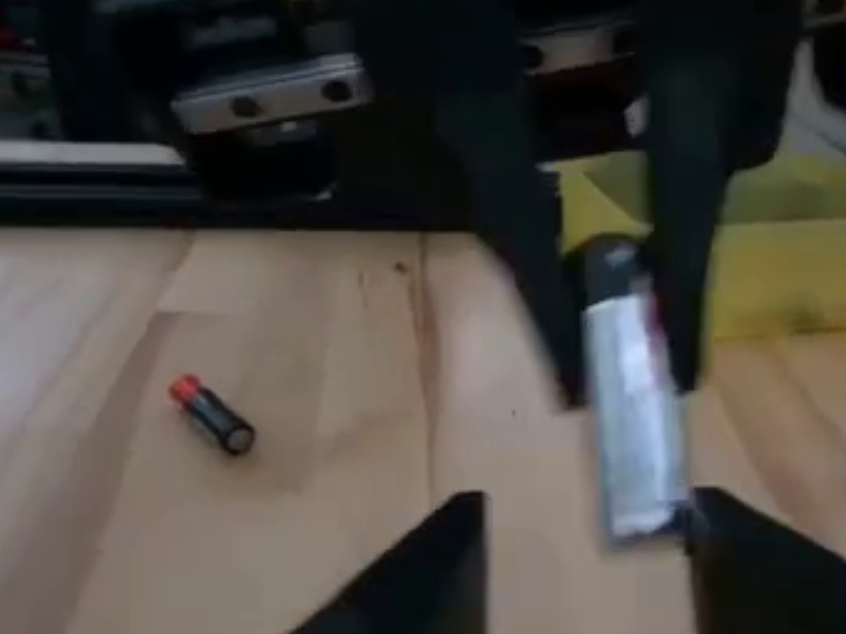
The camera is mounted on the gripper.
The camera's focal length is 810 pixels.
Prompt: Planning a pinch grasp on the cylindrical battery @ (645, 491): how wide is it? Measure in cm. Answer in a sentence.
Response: The breadth of the cylindrical battery @ (645, 491) is about 1.2 centimetres.

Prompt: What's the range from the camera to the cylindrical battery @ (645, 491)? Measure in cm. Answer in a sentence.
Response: The depth of the cylindrical battery @ (645, 491) is 10.7 centimetres.

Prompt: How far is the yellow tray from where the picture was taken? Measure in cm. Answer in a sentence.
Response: The distance from the camera to the yellow tray is 41.0 centimetres.

